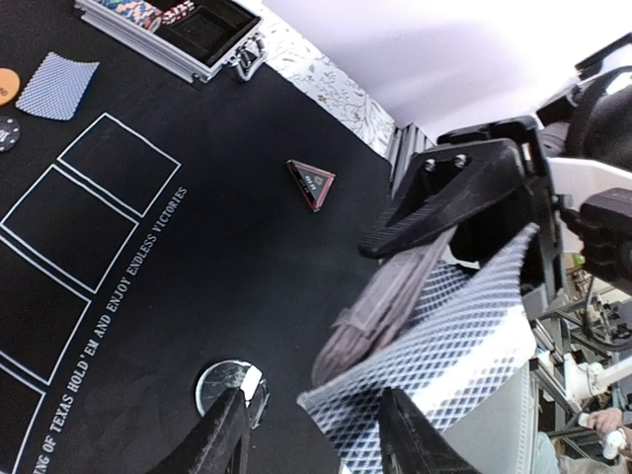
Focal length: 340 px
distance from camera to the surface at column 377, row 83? 654 mm.
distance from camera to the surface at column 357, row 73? 650 mm.
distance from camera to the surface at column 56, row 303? 188 mm.
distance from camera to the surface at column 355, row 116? 550 mm.
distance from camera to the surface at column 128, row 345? 211 mm.
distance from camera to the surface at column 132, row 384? 200 mm.
